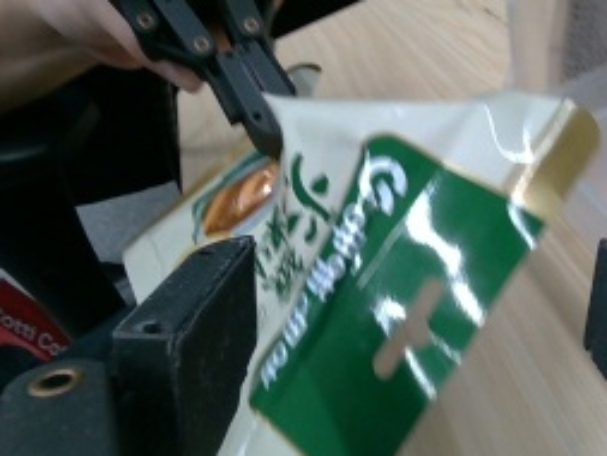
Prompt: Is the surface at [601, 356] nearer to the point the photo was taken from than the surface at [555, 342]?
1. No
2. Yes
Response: 2

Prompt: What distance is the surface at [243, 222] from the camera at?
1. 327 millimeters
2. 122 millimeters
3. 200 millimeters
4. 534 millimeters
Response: 3

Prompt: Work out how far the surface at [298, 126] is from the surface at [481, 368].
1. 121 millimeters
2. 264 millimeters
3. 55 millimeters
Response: 1

